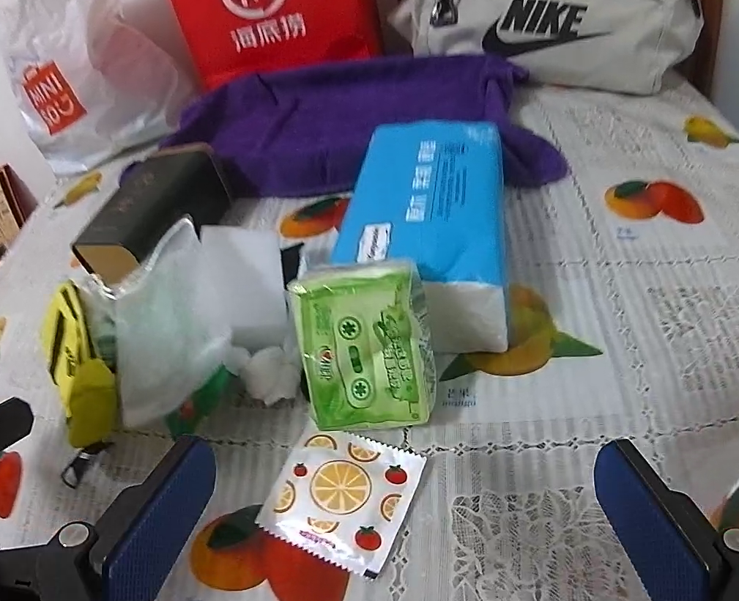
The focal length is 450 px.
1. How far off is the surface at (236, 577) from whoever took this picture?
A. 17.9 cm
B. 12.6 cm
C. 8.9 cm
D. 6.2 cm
A
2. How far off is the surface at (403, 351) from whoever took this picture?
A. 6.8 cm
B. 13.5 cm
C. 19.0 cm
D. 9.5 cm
C
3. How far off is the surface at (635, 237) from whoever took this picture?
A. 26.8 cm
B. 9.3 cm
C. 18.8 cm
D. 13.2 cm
A
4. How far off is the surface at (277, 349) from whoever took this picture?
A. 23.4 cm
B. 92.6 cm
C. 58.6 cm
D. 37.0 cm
A
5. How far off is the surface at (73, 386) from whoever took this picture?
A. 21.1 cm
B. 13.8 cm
A
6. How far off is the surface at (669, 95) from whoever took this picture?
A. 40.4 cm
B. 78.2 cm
A
